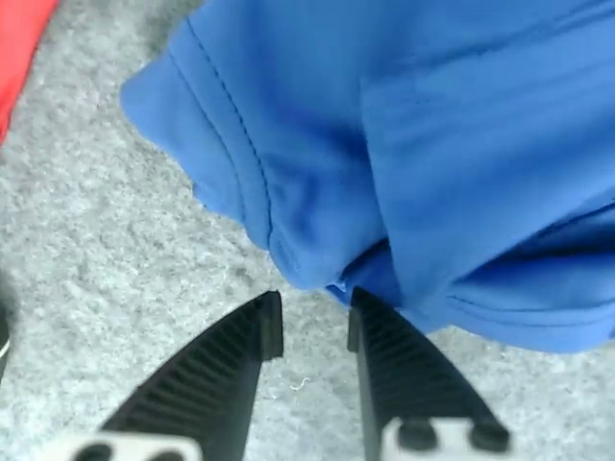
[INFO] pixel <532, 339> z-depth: 14cm
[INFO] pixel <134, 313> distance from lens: 17cm
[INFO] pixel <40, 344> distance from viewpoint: 17cm
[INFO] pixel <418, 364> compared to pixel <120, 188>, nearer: pixel <418, 364>
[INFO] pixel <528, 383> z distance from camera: 19cm
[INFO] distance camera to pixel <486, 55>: 11cm
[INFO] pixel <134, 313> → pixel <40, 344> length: 4cm
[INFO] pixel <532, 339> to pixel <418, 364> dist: 6cm
